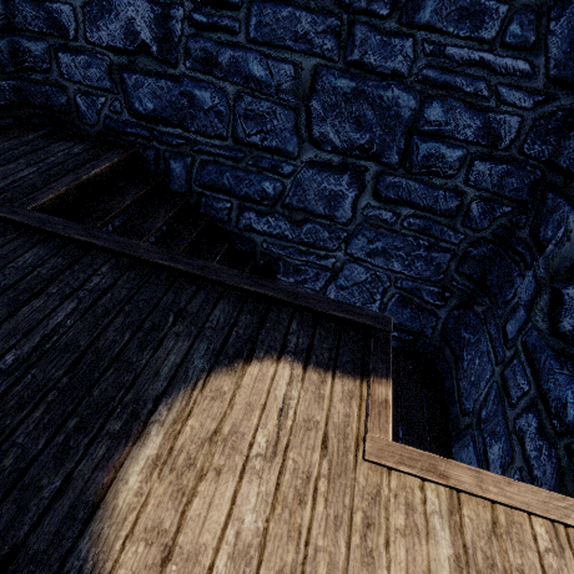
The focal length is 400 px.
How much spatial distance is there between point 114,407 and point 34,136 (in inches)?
151

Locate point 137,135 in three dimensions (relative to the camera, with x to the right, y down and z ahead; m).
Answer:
(-1.78, -1.83, 4.66)

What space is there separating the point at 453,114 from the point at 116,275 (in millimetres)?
3426

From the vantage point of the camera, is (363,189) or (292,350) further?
(363,189)

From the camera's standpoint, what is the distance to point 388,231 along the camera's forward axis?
4.69 m

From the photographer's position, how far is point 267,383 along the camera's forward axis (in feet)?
8.28

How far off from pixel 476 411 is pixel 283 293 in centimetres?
261

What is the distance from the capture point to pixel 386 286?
5.16 m

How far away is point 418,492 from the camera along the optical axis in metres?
2.18

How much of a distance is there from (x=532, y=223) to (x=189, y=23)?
4005mm

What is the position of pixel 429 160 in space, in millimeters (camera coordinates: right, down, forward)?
(1510, -1344, 4102)

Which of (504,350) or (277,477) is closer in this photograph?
(277,477)

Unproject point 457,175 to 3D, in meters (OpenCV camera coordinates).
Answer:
(1.81, -1.19, 4.13)

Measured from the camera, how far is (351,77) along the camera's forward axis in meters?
3.80

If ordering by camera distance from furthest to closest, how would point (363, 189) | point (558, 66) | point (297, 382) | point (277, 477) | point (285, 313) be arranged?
point (363, 189)
point (558, 66)
point (285, 313)
point (297, 382)
point (277, 477)

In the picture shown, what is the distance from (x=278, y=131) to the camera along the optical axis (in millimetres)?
4270

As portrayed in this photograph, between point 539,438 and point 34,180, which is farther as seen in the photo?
point 34,180

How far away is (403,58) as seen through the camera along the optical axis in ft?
11.8

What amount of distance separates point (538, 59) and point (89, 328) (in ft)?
14.0

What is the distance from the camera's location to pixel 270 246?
5185 mm

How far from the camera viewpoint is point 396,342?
5.67m

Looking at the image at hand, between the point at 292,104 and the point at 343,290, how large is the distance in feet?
8.01

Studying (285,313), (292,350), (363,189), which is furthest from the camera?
(363,189)
